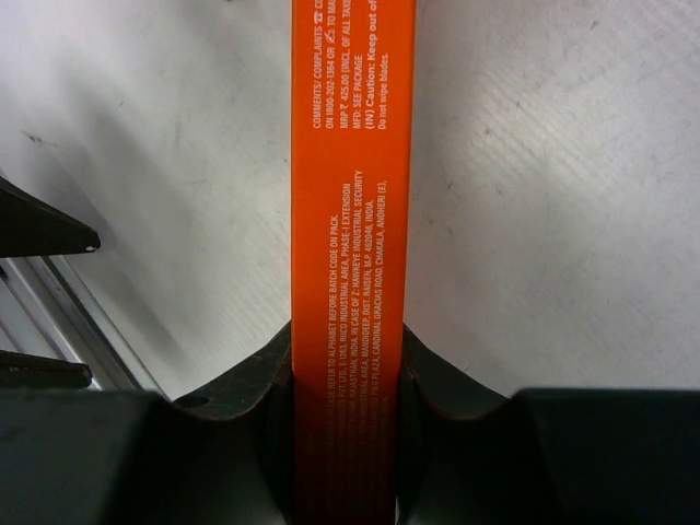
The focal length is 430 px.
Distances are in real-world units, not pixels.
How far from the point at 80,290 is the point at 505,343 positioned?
24.6 centimetres

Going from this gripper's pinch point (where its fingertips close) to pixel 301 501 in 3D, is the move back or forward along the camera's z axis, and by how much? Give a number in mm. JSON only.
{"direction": "back", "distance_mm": 50}

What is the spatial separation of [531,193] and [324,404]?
11.8cm

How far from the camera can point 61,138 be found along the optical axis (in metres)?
0.25

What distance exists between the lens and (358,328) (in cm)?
9.5

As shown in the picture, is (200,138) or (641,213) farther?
(200,138)

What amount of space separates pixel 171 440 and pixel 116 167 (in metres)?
0.24

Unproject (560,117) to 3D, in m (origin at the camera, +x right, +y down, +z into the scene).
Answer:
(0.079, -0.053, 0.158)

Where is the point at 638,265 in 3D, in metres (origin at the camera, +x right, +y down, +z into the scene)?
(0.106, 0.002, 0.155)

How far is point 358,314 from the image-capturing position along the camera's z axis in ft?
0.31

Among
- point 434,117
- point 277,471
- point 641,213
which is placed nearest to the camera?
point 277,471

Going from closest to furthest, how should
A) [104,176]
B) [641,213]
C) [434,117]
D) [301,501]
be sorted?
1. [301,501]
2. [641,213]
3. [434,117]
4. [104,176]

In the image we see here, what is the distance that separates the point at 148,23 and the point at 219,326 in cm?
16.0

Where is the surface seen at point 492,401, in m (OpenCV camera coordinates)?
(0.023, 0.023, 0.069)

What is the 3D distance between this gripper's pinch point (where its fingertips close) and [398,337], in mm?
55

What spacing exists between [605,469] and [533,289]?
0.15 meters

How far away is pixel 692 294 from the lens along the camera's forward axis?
0.15 meters

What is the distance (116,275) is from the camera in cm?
25.0

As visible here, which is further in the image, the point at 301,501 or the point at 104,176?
the point at 104,176

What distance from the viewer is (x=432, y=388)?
3.11 inches

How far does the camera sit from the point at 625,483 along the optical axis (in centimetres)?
2.9

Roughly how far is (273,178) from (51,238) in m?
0.12

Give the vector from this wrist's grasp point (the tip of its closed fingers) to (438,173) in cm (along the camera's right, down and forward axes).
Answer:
(4.0, -5.5, 2.7)

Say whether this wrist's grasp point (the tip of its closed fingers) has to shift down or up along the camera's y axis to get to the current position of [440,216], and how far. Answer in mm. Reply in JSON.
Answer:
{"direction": "up", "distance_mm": 37}

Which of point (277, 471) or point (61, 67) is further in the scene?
point (61, 67)

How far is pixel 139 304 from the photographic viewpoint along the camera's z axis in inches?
9.69

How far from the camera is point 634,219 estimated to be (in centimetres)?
15.4
